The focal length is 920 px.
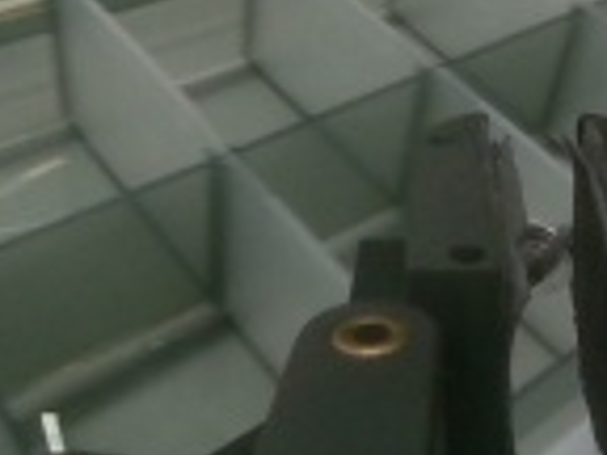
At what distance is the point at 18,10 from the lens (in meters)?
0.19

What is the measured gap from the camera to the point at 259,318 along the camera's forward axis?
0.17 m

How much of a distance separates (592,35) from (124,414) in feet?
0.42

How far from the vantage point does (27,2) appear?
18.9cm

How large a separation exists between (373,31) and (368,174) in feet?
0.10

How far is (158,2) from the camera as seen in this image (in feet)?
0.68

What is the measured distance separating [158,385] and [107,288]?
0.071 ft

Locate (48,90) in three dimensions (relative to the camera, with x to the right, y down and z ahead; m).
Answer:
(-0.055, -0.030, 0.207)

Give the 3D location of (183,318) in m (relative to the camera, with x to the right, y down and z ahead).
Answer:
(-0.022, 0.017, 0.182)

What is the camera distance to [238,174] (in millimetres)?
154

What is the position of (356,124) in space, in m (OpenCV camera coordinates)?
(0.010, -0.020, 0.175)

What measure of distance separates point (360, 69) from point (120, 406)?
3.26 inches

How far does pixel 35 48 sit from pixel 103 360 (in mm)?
69

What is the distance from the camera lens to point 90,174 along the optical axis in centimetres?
20.5

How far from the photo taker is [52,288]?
153 millimetres

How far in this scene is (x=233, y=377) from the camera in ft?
0.57

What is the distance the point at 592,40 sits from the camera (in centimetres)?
20.1
